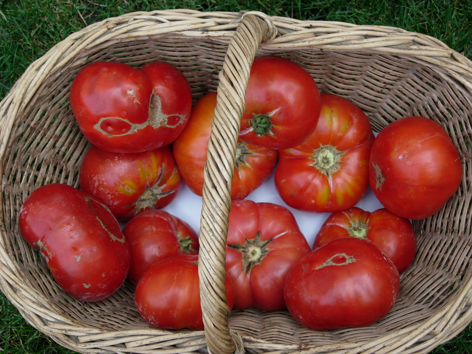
> Which sits further from the lens, pixel (x=247, y=43) or pixel (x=348, y=155)?
pixel (x=348, y=155)
> What's the depth to the ripe red tomato at pixel (x=131, y=105)?
roughly 540 millimeters
> How far apart are the ripe red tomato at pixel (x=131, y=105) and pixel (x=348, y=155) in real space, point to point?
roughly 204 millimeters
> Measure pixel (x=247, y=43) to pixel (x=351, y=38), straight line.
roughly 100 millimeters
